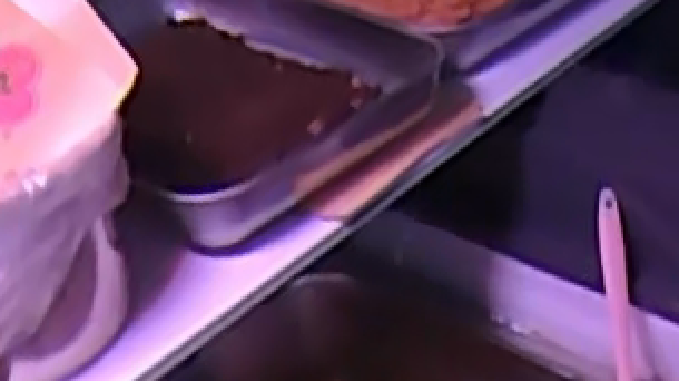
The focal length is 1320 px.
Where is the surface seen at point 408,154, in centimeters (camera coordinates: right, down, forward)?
(3.7, -1.9, 70.4)

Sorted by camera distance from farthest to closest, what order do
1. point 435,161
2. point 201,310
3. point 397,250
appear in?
point 397,250 → point 435,161 → point 201,310

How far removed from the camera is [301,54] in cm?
76.5

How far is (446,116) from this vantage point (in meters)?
0.720

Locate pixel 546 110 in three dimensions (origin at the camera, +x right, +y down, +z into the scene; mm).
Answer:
(120, -46, 758)

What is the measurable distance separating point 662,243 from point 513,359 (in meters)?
0.140

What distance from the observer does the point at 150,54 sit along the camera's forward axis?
844 mm

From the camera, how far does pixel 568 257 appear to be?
2.527ft

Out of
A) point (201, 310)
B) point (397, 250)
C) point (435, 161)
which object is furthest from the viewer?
point (397, 250)

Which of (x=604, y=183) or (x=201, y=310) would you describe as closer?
(x=201, y=310)

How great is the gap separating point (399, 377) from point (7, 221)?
0.419 metres

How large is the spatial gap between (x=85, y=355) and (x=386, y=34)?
25.0 cm

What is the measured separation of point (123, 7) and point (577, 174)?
0.299 m

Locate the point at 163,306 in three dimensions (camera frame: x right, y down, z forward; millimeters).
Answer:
(-82, 54, 636)

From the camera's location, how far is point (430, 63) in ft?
2.322

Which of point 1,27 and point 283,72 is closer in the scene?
point 1,27

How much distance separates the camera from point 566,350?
0.821m

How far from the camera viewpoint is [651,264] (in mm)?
766

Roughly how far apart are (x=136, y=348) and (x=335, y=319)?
0.294 meters

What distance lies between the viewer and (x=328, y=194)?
0.679 m

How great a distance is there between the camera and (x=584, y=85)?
0.779 meters

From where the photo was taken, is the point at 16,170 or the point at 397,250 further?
the point at 397,250

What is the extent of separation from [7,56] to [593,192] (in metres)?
0.345
